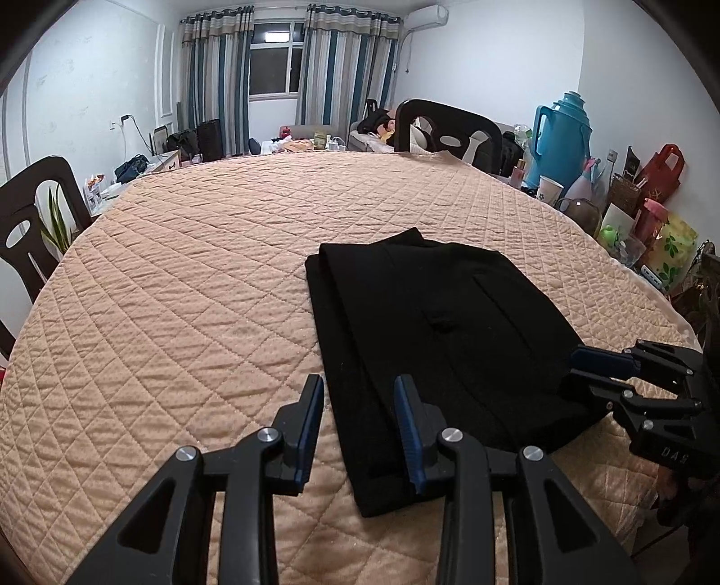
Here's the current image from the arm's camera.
**Quick one: depth of the surface at (196,392)?**
Approximately 143 millimeters

**depth from camera for the surface at (380,175)**
Approximately 478 millimeters

**Compute the depth of the surface at (200,155) in camera coordinates.**
Approximately 2765 millimeters

